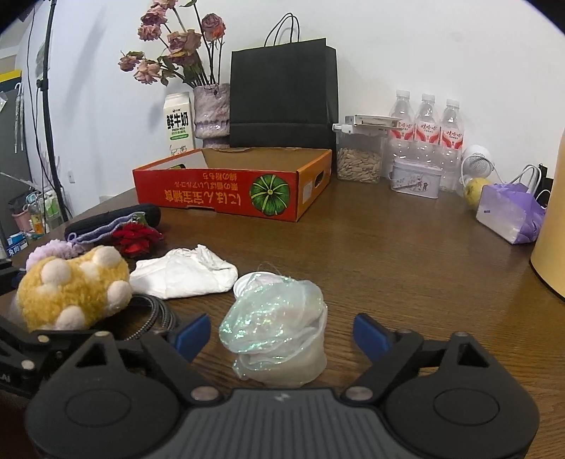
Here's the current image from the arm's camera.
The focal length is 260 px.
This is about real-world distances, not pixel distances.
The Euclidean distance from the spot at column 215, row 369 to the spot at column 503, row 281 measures 12.4 inches.
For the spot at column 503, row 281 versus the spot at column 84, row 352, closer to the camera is the spot at column 84, row 352.
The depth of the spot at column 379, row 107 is 21.2 inches.
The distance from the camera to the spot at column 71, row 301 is 4.9 inches.
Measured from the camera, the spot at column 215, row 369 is 6.2 inches away.
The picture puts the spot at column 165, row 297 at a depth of 8.5 inches.
